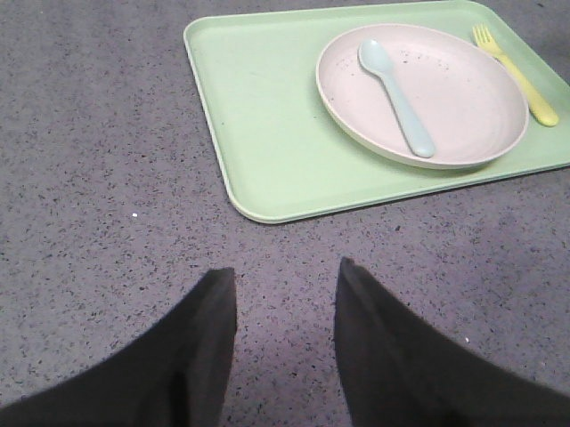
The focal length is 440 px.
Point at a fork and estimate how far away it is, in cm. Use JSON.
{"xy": [539, 106], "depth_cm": 44.3}
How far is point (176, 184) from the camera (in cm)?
34.7
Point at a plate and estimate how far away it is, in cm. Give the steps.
Pixel: (469, 104)
Edge pixels: (318, 62), (524, 131)
Size in the image = sqrt((524 - 318)^2 + (131 - 62)^2) = 217 px
True size ≈ 19.4 cm
Depth = focal length * true size / size in the image = 440 * 19.4 / 217 = 39.3 cm
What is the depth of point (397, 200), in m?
0.361
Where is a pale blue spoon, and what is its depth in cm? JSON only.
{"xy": [375, 61], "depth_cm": 45.2}
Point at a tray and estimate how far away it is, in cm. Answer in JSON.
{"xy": [291, 166], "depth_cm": 36.9}
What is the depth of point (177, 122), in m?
0.389
